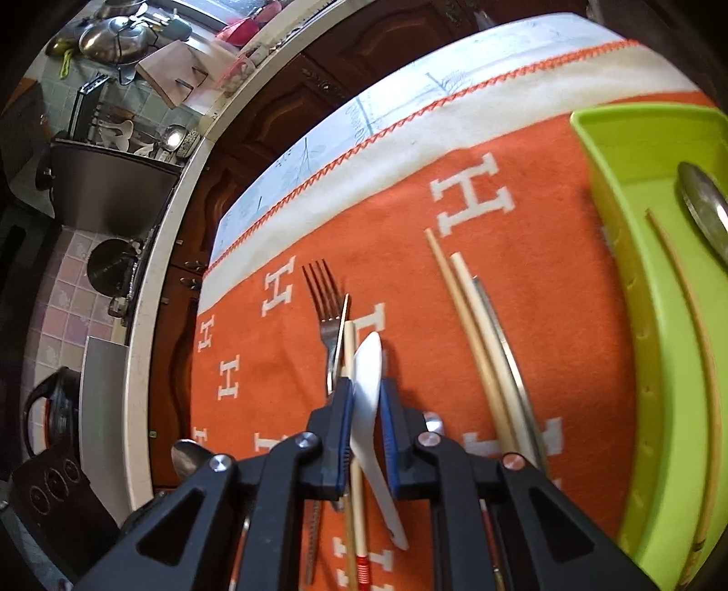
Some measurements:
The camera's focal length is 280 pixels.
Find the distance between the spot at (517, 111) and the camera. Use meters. ~0.130 m
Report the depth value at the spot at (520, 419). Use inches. ~3.8 in
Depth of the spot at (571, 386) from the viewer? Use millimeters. ~89 mm
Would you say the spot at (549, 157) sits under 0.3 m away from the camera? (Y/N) Y
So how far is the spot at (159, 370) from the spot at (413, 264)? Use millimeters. ~449 mm
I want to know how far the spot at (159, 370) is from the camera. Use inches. ~14.5 in
